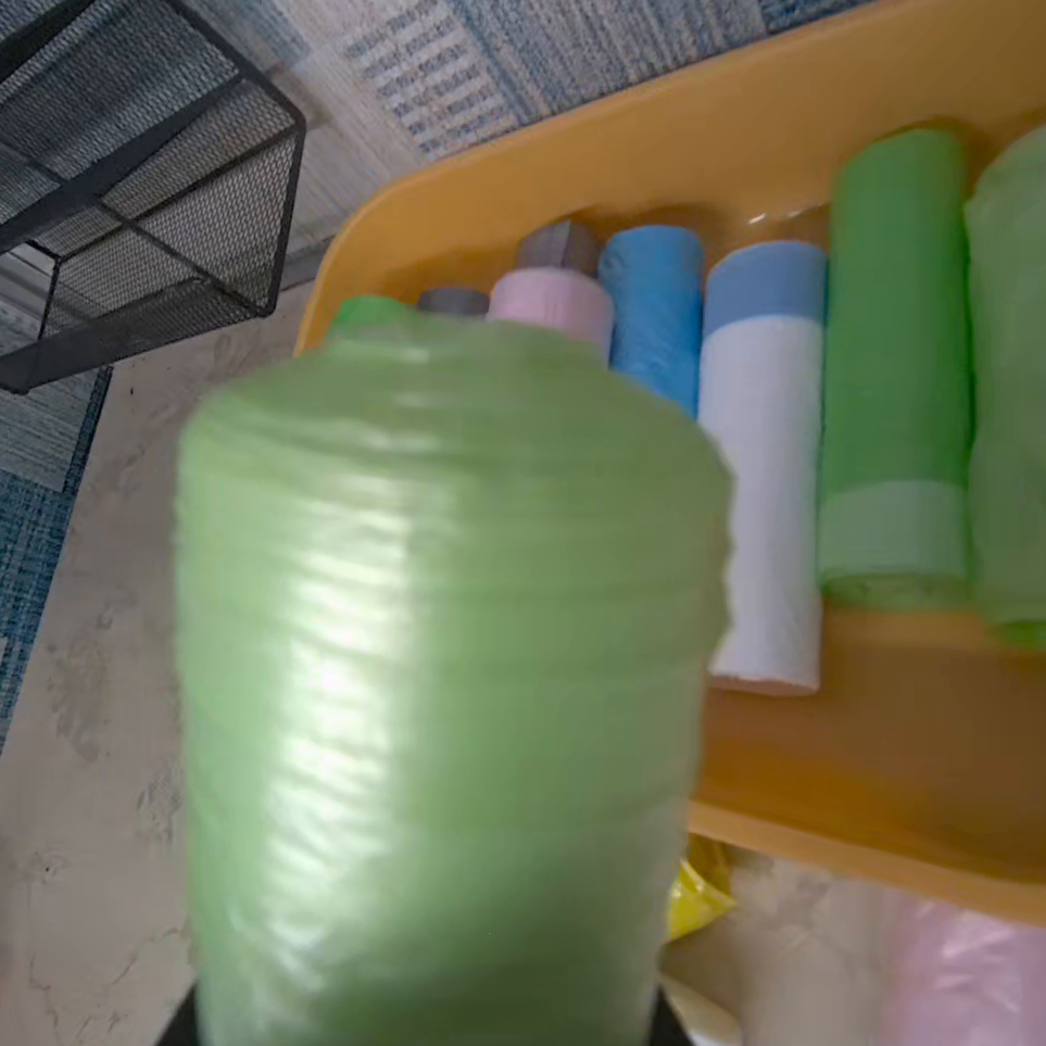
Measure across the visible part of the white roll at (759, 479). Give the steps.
Physical size ~ 14.9 cm
Opposite edges: (758, 687), (762, 244)
Apparent size = sqrt((762 - 758)**2 + (687 - 244)**2) = 443 px
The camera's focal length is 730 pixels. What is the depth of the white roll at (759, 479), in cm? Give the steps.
Depth = focal length * physical size / apparent size = 730 * 14.9 / 443 = 24.6 cm
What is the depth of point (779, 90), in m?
0.269
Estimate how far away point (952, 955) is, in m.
0.181
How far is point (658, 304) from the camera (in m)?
0.291
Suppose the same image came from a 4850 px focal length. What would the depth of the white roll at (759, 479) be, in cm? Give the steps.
Depth = focal length * physical size / apparent size = 4850 * 14.9 / 443 = 163.1 cm
